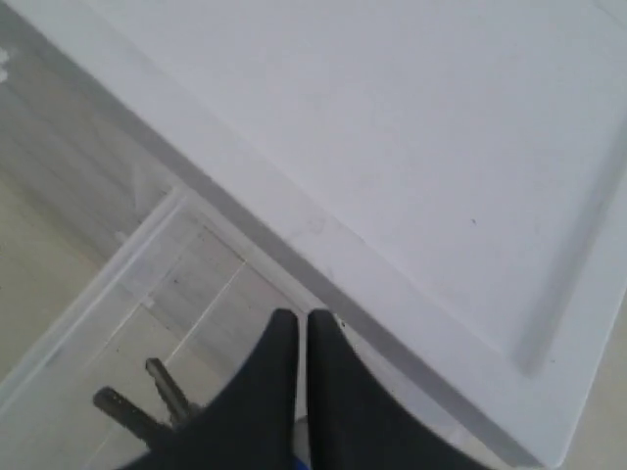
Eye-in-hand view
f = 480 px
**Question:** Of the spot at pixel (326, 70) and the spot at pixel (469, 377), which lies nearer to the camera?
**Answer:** the spot at pixel (469, 377)

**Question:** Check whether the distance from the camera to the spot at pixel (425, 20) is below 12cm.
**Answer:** no

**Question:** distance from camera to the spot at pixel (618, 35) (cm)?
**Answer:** 26.0cm

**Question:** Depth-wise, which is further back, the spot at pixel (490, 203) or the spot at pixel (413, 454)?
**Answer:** the spot at pixel (490, 203)

